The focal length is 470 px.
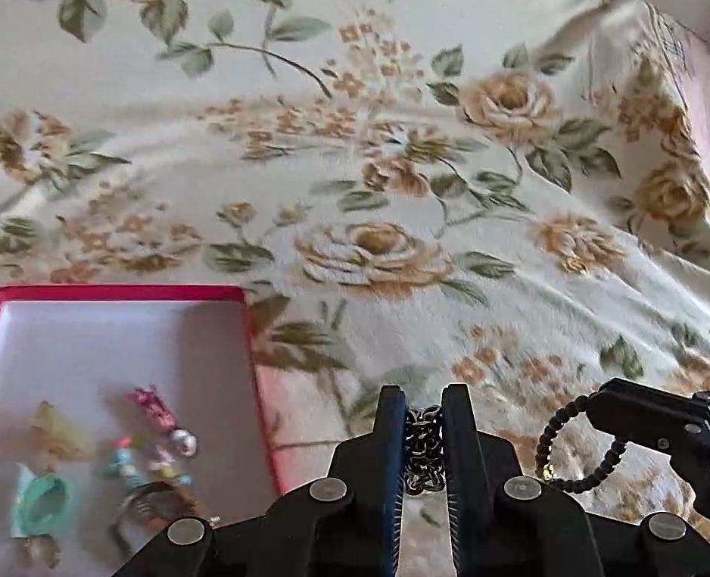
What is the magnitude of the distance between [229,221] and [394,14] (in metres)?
0.371

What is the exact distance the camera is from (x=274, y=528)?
0.232 ft

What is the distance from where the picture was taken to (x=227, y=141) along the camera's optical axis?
526 mm

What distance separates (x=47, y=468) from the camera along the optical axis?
0.733 feet

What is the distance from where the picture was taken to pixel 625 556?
0.058m

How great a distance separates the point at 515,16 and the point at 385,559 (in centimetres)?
78.2

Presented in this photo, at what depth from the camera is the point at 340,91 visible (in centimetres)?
56.8

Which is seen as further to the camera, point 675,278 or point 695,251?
point 695,251

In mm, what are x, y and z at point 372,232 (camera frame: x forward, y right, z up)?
(467, 18, 57)

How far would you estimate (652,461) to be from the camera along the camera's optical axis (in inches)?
11.55

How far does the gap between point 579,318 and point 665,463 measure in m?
0.170

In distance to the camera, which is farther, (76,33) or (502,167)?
(502,167)

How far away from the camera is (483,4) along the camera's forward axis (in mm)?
603

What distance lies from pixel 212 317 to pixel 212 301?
0.013 meters

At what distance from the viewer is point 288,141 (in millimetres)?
550

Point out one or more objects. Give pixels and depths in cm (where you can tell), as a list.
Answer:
- bracelet (568, 453)
- floral blanket (341, 127): 58.7 cm
- red box (114, 291): 32.6 cm

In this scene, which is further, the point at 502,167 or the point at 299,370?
the point at 502,167

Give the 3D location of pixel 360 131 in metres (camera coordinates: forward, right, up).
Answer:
(0.594, 0.004, 0.207)
